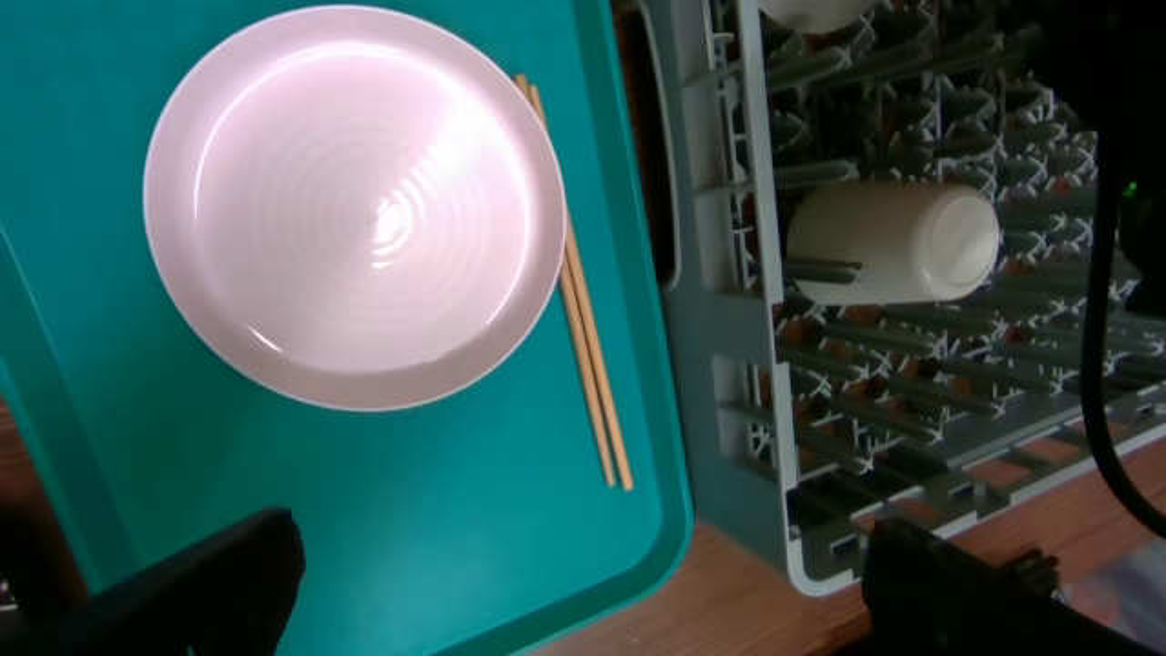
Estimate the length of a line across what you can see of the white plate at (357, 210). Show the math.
Physical span ≈ 18.6 cm
Edge pixels: (144, 208), (563, 208)
Span in the image = 563 - 144 = 419 px
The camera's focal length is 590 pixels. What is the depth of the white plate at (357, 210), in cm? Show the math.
Distance = focal length × physical span / span in the image = 590 × 18.6 / 419 = 26.2 cm
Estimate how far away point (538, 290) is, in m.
0.32
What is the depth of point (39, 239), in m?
0.25
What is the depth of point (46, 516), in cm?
26.5
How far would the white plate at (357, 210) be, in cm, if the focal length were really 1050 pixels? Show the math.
Distance = focal length × physical span / span in the image = 1050 × 18.6 / 419 = 46.6 cm
